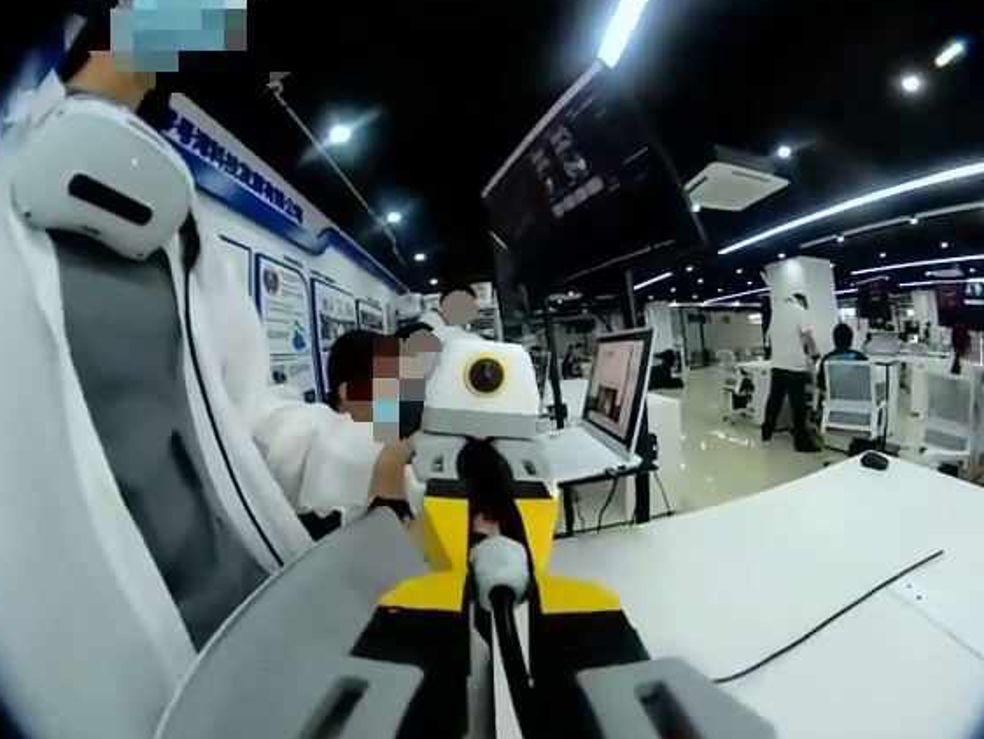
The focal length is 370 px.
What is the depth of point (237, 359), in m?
0.284
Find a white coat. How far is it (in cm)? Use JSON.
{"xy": [275, 456], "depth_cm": 30.5}
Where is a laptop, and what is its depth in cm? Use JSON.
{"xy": [596, 447], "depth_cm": 75.9}
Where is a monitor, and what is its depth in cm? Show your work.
Position in the image: (622, 356)
Endpoints: (606, 441), (628, 331)
Apparent size = sqrt((628 - 606)^2 + (441 - 331)^2) = 112 px
Physical size ≈ 23.4 cm
Distance from the camera = focal length * physical size / apparent size = 370 * 23.4 / 112 = 77.3 cm
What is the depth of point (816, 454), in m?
2.473
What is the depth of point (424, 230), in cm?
405.1
